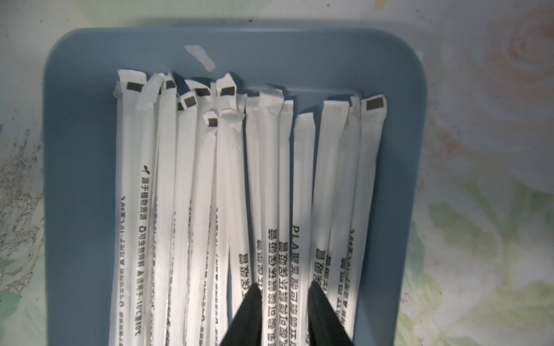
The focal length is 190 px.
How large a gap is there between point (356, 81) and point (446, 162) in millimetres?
70

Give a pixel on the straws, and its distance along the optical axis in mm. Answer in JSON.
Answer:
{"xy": [195, 195], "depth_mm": 126}

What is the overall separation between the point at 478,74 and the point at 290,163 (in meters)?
0.12

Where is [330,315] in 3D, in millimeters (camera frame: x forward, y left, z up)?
(71, -19, -47)

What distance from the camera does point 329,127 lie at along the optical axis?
0.11m

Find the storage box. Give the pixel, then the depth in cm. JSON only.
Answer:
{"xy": [84, 179], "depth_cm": 12.1}

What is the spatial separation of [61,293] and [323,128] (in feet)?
0.60

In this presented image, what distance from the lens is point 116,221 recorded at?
5.46 inches

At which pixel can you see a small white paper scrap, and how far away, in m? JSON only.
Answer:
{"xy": [200, 56], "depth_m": 0.106}

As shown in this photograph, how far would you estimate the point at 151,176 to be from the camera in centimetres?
12.9

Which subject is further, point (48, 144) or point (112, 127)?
point (112, 127)

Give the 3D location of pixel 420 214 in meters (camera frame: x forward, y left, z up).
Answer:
(0.118, -0.087, -0.021)

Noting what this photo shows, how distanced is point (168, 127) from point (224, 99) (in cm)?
4.0

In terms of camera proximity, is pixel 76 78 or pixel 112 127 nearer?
pixel 76 78

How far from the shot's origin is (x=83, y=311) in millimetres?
128

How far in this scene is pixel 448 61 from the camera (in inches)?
4.39

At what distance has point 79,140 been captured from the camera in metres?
0.12

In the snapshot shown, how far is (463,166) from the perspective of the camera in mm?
113

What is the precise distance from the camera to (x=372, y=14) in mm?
116
